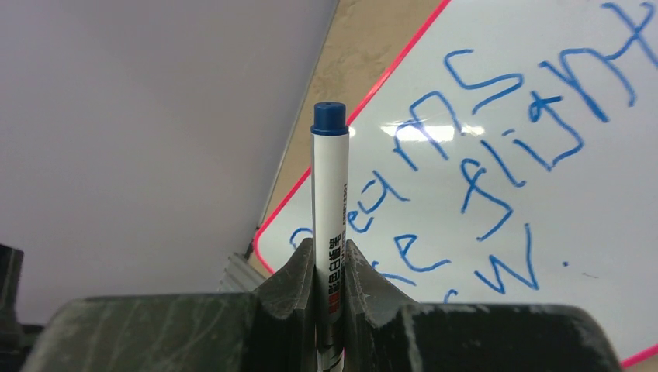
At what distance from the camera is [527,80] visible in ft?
0.821

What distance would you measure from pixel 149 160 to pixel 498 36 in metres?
0.602

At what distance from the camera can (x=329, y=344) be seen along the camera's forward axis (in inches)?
4.40

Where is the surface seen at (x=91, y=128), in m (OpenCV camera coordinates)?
(-0.409, -0.105, 0.560)

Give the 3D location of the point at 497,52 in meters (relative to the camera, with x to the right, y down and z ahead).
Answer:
(0.124, -0.106, 0.255)

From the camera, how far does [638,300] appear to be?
0.246 m

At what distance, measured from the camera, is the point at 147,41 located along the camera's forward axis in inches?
23.03

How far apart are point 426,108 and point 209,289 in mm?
659

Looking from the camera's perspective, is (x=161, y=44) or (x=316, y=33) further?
(x=316, y=33)

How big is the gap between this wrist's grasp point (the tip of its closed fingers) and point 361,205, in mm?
177

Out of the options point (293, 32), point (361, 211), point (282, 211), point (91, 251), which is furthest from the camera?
point (293, 32)

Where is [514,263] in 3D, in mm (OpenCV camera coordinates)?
(148, 60, 276)

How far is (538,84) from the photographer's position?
248 millimetres

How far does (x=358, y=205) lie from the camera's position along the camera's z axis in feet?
1.065

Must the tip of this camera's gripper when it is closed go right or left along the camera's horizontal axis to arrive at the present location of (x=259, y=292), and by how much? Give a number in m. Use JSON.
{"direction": "left", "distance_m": 0.017}

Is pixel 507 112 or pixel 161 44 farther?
pixel 161 44

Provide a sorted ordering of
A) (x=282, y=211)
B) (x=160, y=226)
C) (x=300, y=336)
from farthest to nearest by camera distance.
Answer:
(x=160, y=226) → (x=282, y=211) → (x=300, y=336)

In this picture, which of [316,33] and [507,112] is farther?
[316,33]

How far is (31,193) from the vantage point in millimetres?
529

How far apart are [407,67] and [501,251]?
173 millimetres

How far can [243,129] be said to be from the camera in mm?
724

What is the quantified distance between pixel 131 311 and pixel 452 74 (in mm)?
284

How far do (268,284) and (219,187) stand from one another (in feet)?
2.189

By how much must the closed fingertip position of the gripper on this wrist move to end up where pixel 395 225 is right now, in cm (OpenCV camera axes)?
(5.8, 0.6, 16.5)

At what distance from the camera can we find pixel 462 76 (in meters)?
0.268

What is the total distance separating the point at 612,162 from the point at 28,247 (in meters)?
0.766

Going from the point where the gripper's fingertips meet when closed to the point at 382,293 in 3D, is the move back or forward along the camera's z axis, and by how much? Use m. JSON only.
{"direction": "back", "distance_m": 0.062}
